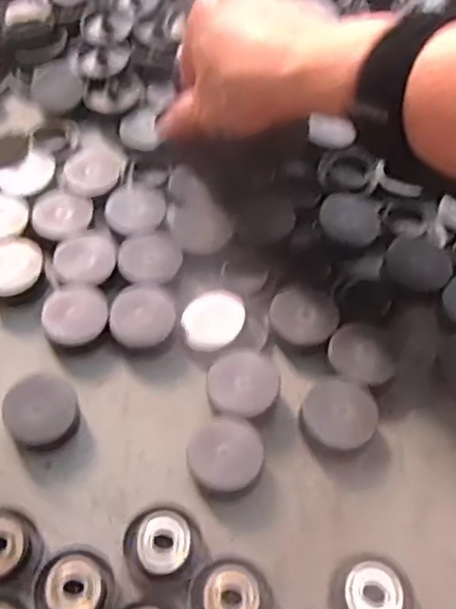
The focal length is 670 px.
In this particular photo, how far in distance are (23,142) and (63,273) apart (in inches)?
4.04

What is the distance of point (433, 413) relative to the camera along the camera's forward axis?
316 mm

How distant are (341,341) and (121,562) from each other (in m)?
0.141

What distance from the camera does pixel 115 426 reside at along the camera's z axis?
0.998 ft

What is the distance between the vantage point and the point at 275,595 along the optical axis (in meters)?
0.268

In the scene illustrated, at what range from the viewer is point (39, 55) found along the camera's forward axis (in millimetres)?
426

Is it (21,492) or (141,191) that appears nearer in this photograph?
(21,492)

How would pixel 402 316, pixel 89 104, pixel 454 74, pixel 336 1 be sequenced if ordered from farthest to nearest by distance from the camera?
pixel 336 1 → pixel 89 104 → pixel 402 316 → pixel 454 74

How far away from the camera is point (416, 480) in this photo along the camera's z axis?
29.9 cm

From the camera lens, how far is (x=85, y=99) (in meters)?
0.407

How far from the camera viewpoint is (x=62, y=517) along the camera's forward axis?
0.910ft

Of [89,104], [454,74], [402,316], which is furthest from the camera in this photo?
[89,104]

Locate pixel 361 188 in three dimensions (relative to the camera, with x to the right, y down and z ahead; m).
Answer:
(0.072, -0.063, 0.373)

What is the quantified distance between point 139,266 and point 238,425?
98 millimetres

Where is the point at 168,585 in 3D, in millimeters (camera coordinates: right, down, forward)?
(-24, 111, 263)

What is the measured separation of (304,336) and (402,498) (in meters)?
0.083

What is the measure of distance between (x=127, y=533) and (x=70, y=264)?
0.138 metres

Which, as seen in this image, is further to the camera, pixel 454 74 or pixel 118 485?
pixel 118 485

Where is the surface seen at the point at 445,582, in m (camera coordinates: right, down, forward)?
(0.086, 0.111, 0.276)

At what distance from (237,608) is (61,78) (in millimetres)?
321

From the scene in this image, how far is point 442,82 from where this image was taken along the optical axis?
24.3cm

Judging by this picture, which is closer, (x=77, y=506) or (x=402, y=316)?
(x=77, y=506)

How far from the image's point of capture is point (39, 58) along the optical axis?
0.425 m
